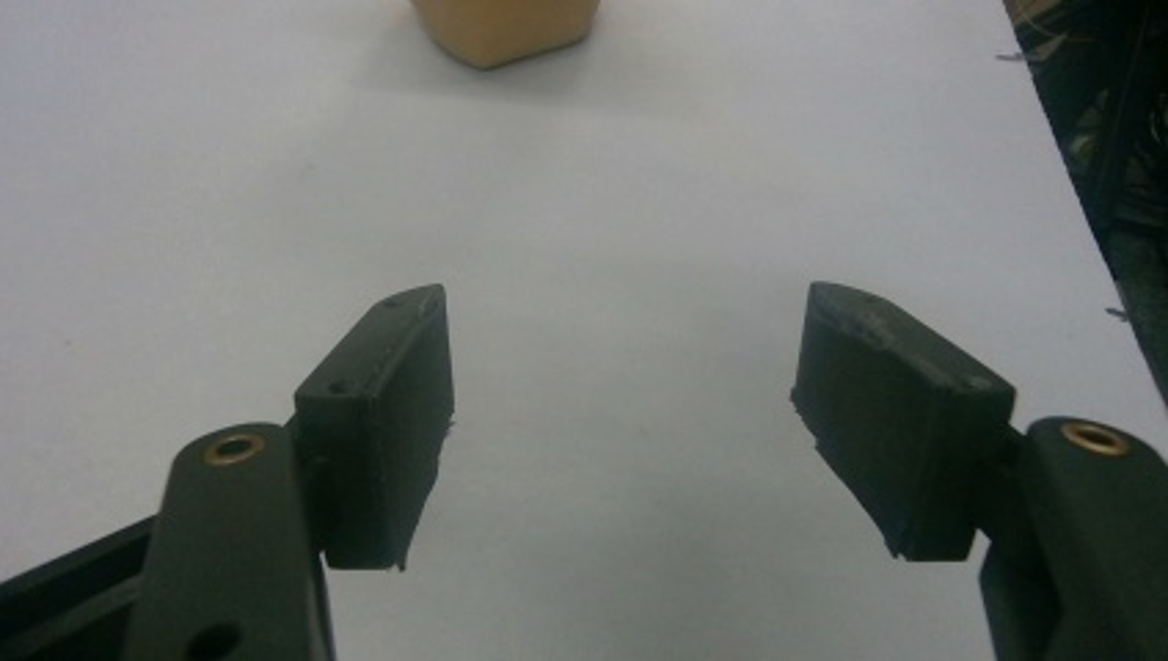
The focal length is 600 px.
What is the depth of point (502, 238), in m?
0.178
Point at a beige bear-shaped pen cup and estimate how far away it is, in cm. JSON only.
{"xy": [491, 34], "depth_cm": 21.1}
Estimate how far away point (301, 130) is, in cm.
20.9
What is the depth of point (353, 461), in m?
0.070
